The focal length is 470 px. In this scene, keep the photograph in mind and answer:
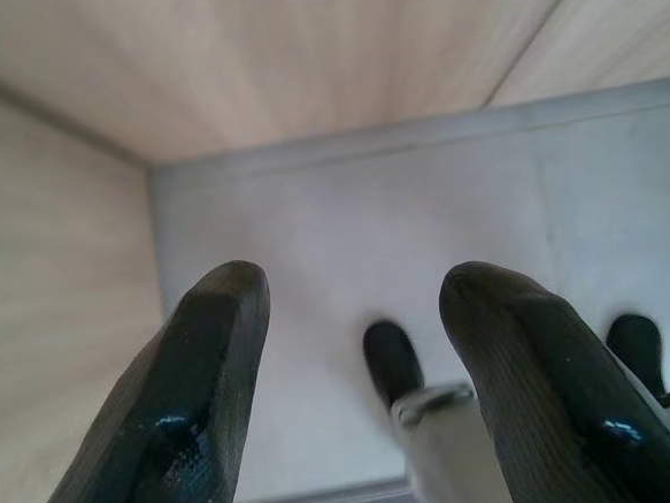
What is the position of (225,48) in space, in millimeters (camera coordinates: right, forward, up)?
(-89, 372, 165)

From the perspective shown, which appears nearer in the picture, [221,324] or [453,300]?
[221,324]

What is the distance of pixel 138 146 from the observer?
1.928 feet

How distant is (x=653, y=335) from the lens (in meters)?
0.64

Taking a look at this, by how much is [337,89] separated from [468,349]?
447 mm

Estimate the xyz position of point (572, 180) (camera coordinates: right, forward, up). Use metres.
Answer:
(0.339, 0.657, 0.102)

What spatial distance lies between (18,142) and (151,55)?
170 mm

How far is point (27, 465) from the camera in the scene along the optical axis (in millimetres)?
383

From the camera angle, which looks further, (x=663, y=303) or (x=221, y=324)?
(x=663, y=303)

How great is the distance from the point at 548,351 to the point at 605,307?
2.241 feet

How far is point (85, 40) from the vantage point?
0.33 m

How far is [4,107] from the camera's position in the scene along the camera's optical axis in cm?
40.8

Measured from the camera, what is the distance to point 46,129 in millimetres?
463

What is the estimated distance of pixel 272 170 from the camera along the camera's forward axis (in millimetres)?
694

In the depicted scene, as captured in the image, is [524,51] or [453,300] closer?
[453,300]

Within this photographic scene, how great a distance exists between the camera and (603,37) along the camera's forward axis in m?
0.46

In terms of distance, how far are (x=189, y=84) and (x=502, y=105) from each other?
0.42 metres
